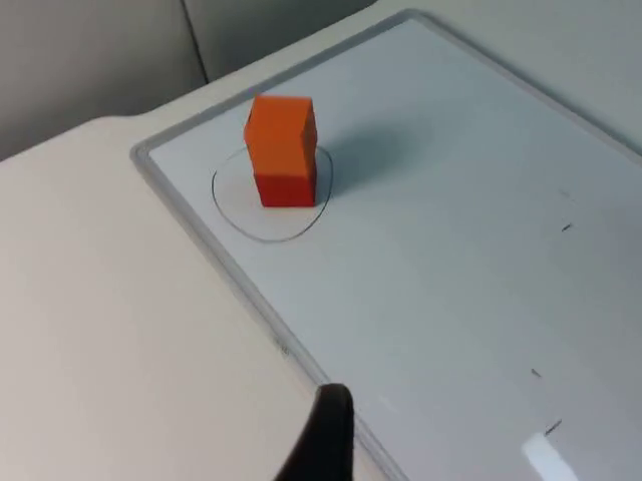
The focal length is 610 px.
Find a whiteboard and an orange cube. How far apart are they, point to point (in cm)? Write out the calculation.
Whiteboard: at (462, 283), depth: about 51.3 cm
Orange cube: at (279, 127), depth: about 50.0 cm
Gap in the image plane: about 19.8 cm
Depth gap = 51.3 - 50.0 = 1.3 cm
Straight-line distance = sqrt(gap in the image plane^2 + depth gap^2) = sqrt(19.8^2 + 1.3^2) = 19.8 cm
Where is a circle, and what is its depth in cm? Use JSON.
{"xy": [262, 224], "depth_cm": 56.9}
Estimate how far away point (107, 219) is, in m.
0.597
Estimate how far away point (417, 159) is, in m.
0.603
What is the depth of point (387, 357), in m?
0.479
